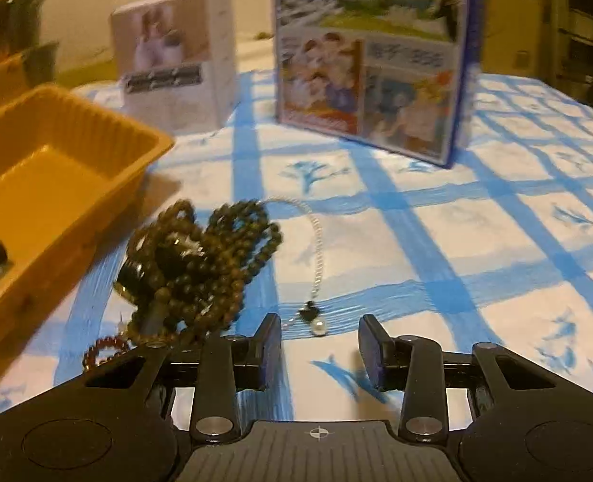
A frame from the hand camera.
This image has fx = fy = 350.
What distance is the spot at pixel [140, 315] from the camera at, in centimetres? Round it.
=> 20 centimetres
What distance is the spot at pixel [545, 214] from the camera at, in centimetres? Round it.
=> 27 centimetres
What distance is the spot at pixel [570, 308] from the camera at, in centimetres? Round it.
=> 18 centimetres
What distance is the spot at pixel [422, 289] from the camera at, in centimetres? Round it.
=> 21 centimetres
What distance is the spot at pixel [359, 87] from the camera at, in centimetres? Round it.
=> 35 centimetres
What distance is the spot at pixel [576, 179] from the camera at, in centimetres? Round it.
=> 32 centimetres
